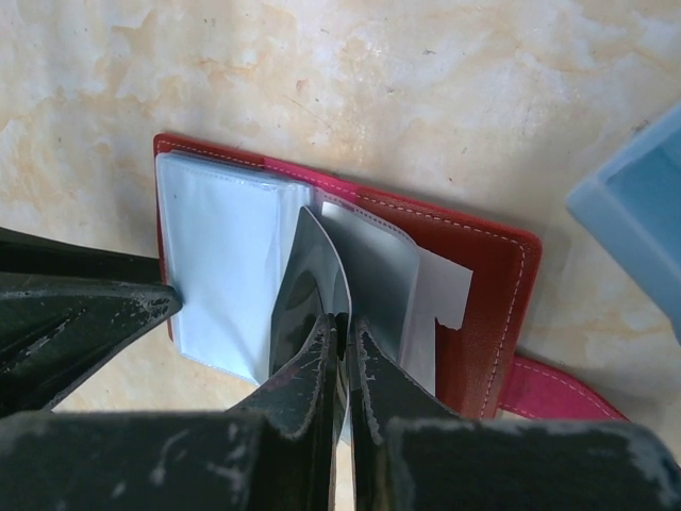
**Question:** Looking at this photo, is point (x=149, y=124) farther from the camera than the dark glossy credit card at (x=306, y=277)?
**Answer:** yes

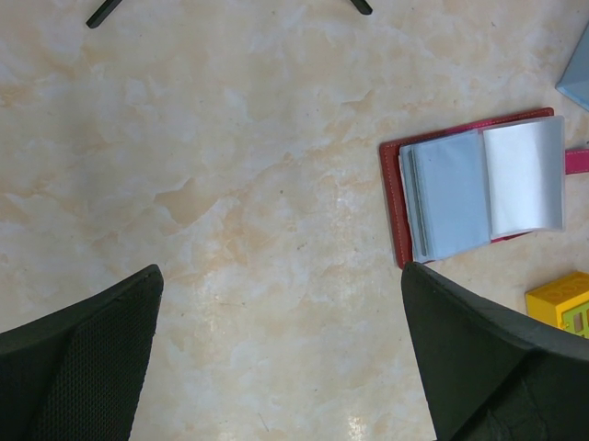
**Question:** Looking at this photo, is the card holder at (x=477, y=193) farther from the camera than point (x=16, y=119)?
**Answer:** yes

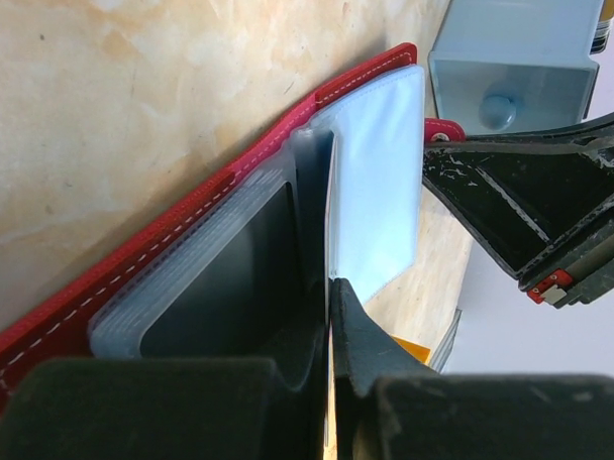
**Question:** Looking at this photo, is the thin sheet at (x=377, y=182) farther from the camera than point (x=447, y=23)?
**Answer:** no

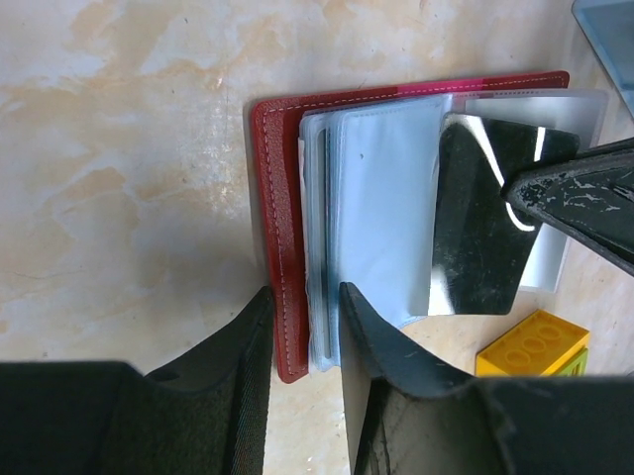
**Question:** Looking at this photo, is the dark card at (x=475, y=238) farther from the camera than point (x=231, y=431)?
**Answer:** yes

